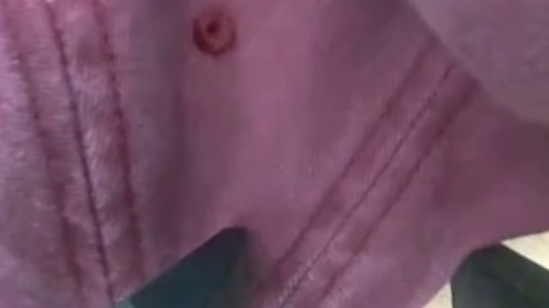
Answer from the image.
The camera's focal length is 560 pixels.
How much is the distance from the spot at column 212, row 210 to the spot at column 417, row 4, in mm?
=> 51 mm
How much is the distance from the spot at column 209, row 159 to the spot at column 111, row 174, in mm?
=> 17 mm
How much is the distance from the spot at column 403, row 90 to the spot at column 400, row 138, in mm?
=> 8 mm
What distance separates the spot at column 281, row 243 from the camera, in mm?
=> 97 mm
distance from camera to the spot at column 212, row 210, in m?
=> 0.102 m
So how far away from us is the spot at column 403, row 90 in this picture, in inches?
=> 3.5 in
